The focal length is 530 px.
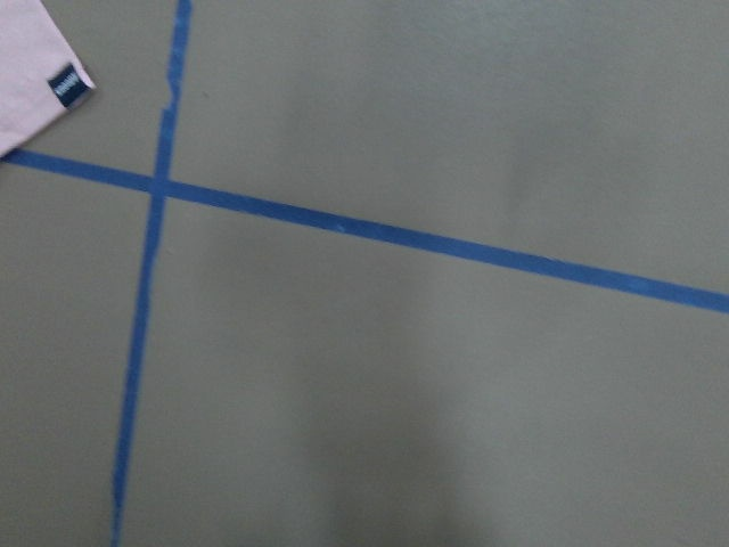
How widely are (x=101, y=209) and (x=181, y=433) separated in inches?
5.88

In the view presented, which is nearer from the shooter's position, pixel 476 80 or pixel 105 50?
pixel 476 80

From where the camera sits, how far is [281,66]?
30.3 centimetres

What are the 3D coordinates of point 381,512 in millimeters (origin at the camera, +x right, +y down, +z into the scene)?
(9, 148, 325)

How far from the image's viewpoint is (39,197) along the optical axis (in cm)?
33.0

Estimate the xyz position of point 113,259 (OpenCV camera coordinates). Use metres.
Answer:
(-0.157, -0.008, 0.328)

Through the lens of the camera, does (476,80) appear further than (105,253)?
No

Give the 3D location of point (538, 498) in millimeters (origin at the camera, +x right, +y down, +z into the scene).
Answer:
(102, 135, 313)

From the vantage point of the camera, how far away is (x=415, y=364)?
1.026ft

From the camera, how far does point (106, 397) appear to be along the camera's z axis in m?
0.338

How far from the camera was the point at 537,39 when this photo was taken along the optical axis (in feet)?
0.937

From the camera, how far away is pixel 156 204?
32.1 cm

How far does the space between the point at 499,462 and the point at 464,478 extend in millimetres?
23

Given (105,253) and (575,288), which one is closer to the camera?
(575,288)

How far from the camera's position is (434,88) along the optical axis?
29.4 cm

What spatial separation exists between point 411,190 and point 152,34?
0.588ft

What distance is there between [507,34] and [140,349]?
0.938 feet

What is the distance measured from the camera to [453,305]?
12.06 inches

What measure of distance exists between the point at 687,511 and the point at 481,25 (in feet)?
0.985

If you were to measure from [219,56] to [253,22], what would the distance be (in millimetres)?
28

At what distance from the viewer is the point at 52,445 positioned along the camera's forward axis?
346mm
